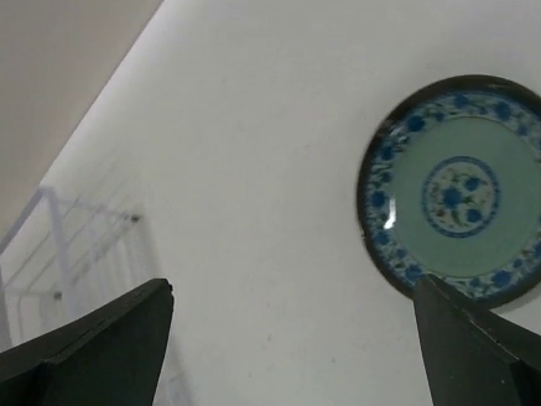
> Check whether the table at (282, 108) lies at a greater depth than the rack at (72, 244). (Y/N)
N
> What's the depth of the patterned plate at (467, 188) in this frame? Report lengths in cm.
30.8 centimetres
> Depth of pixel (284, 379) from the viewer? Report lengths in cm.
41.3 centimetres
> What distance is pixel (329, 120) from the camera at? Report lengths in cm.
39.9 centimetres
